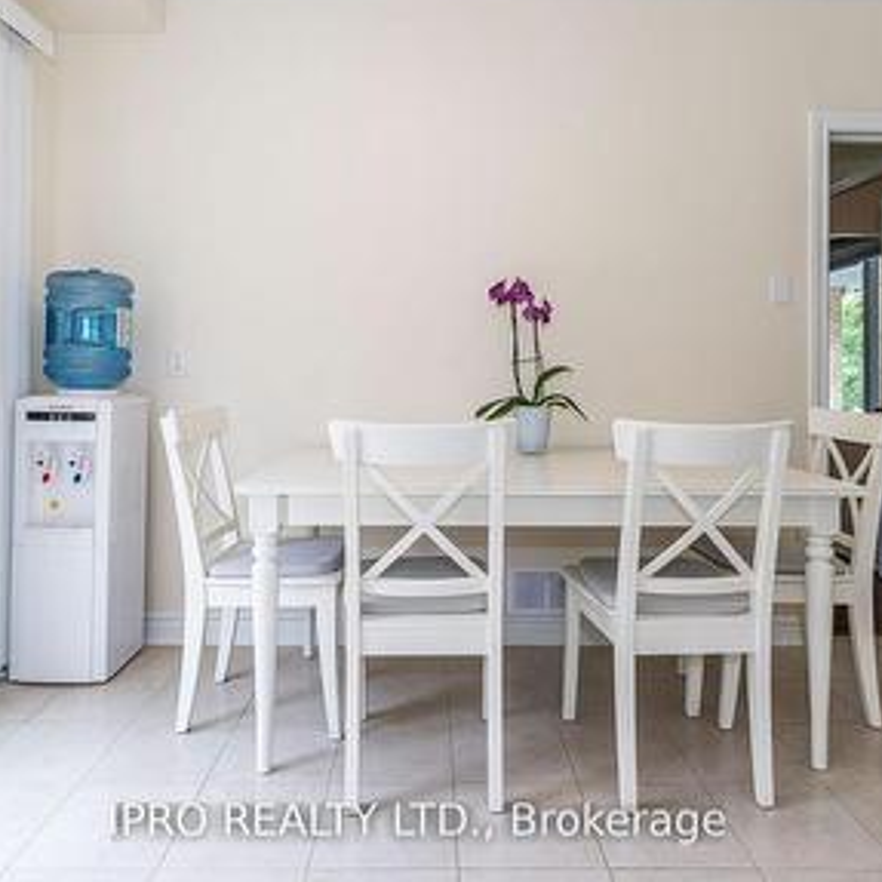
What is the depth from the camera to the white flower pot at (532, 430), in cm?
298.2
